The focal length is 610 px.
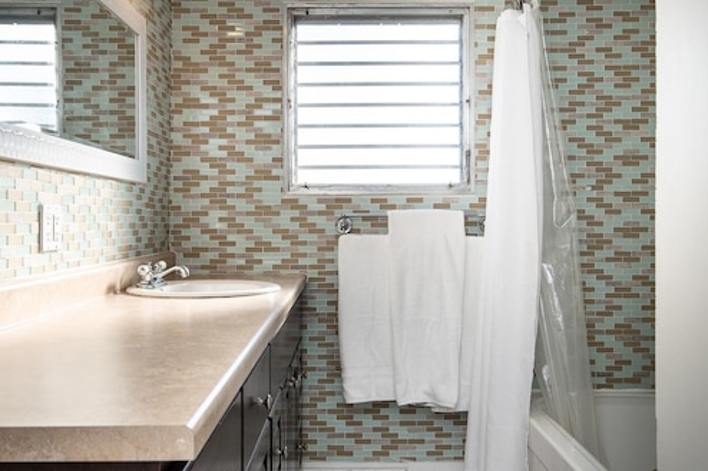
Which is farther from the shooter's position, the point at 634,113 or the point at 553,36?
the point at 553,36

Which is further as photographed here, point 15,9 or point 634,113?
point 634,113

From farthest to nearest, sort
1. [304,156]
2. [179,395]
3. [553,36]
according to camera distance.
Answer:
[304,156] → [553,36] → [179,395]

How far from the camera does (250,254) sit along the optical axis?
2.71 meters

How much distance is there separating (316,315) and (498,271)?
0.84 meters

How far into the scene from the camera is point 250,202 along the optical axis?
2707 millimetres

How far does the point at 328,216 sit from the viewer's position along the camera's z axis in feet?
8.85

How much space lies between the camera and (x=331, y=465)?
272 centimetres

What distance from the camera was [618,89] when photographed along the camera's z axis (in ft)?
6.55

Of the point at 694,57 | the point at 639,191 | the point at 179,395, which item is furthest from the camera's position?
the point at 639,191

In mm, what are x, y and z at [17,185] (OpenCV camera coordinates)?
(-805, -121, 1457)

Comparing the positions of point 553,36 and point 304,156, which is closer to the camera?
point 553,36

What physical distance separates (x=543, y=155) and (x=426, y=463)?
1.43m

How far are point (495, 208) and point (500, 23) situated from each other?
0.75 m

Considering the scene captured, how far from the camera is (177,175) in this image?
271cm

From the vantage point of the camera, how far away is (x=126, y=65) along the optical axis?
6.94ft

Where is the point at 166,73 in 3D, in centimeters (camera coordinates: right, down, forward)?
(-82, -71, 263)

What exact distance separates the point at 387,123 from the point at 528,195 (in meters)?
0.76

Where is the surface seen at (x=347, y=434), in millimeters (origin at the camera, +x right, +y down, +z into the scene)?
(-28, 881, 2732)

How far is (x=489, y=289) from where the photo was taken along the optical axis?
7.87 feet

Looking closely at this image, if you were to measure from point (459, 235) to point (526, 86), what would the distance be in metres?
0.65

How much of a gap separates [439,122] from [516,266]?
790mm

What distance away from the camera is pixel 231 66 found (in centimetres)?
269
